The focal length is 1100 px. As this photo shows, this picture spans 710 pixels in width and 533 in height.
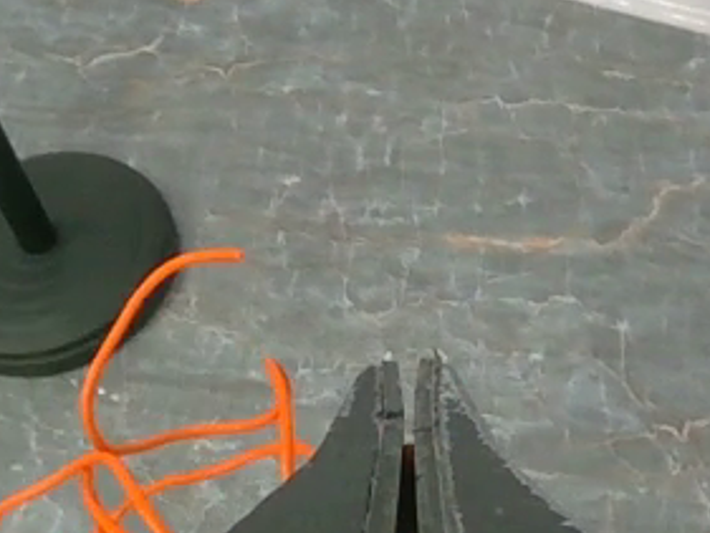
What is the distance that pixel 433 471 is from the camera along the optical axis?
0.103 meters

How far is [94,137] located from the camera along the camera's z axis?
551mm

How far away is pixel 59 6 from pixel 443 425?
54.4 cm

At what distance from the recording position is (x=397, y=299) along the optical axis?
1.573 ft

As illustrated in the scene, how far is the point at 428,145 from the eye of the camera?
1.727ft

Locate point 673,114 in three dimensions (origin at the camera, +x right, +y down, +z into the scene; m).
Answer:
(0.155, -0.074, 0.521)

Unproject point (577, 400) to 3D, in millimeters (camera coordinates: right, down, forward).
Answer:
(92, 55, 443)

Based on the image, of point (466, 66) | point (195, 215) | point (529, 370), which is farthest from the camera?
point (466, 66)

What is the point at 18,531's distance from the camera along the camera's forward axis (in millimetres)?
439

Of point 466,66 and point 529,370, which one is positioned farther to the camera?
point 466,66

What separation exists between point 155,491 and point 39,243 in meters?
0.124

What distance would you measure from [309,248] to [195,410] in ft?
0.298

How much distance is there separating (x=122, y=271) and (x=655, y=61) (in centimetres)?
27.9

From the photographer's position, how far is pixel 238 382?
1.528ft

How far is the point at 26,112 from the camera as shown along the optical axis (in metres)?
0.565

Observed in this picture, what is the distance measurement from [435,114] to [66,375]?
0.212 m

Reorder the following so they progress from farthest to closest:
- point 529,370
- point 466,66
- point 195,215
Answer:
1. point 466,66
2. point 195,215
3. point 529,370

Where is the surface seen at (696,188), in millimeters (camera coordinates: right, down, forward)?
(158, -36, 495)

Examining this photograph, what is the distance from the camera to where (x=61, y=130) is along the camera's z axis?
0.557 meters

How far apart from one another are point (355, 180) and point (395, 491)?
16.72 inches

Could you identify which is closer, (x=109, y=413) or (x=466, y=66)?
(x=109, y=413)

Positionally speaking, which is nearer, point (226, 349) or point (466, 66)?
point (226, 349)

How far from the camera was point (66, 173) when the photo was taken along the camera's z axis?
518 millimetres
